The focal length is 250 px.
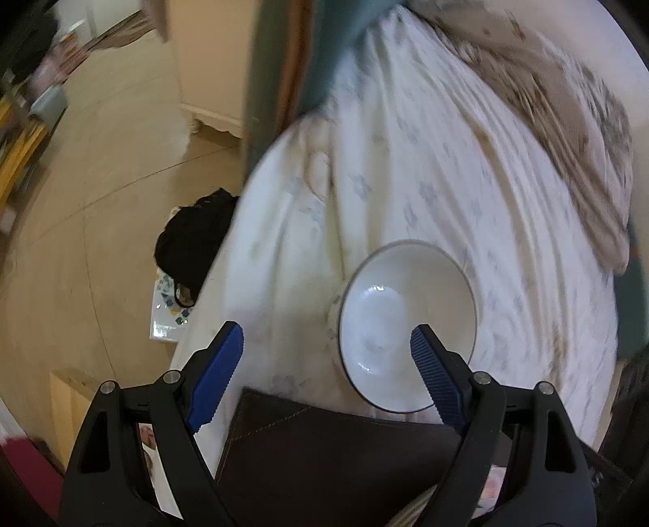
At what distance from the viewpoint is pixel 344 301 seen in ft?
0.433

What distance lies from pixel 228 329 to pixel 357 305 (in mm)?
101

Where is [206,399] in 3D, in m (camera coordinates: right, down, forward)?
(-0.041, 0.048, 0.069)

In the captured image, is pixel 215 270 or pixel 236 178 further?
pixel 236 178

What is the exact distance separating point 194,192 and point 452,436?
0.746m

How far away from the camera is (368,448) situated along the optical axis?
0.159 meters

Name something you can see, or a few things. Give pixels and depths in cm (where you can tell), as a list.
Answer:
- black bag [194,243]: 34.1 cm
- dark brown mat [336,458]: 15.0 cm
- beige quilt [568,134]
- white flowered bedsheet [446,170]: 24.6 cm
- tan tiled floor [101,202]

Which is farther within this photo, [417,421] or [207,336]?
[417,421]

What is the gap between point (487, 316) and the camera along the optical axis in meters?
0.230

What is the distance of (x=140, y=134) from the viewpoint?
0.597 m

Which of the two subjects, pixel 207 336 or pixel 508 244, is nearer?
pixel 207 336

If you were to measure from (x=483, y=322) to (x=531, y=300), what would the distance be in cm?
12.7

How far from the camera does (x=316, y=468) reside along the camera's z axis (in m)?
0.143

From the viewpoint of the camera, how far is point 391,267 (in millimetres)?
154

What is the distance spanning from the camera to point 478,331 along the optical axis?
22.2cm

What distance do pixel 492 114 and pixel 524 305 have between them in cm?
41.1

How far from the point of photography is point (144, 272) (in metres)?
0.521

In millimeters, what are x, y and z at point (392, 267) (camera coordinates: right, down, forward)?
(42, 5, 155)
